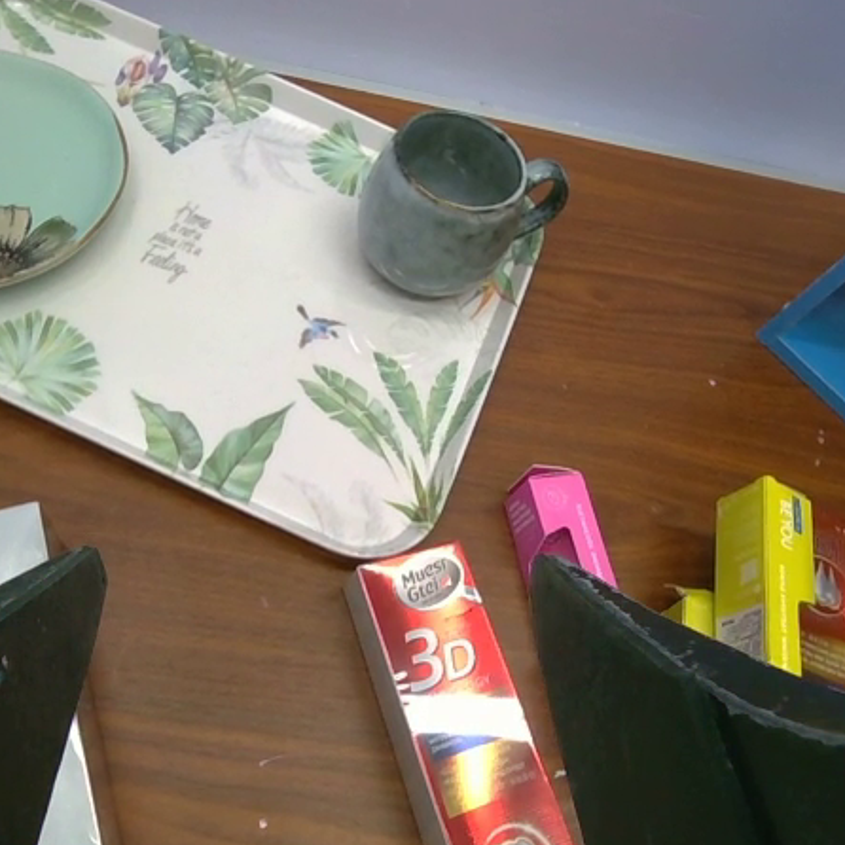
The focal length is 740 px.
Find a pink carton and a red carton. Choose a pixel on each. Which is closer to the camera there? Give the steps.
Pink carton: at (552, 512), depth: about 39.4 cm
Red carton: at (491, 828), depth: about 31.8 cm
Comparison: 31.8 < 39.4
Closer to the camera: red carton
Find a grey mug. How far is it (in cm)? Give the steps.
Pixel: (429, 218)
Opposite edges: (405, 291), (501, 130)
Size in the image = sqrt((501 - 405)^2 + (291 - 130)^2) = 187 px
Real size: about 10.9 cm
Distance from the camera = focal length * real size / size in the image = 740 * 10.9 / 187 = 43.1 cm
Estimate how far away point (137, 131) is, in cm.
49.7
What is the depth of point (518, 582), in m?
0.413
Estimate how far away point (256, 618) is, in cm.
37.7
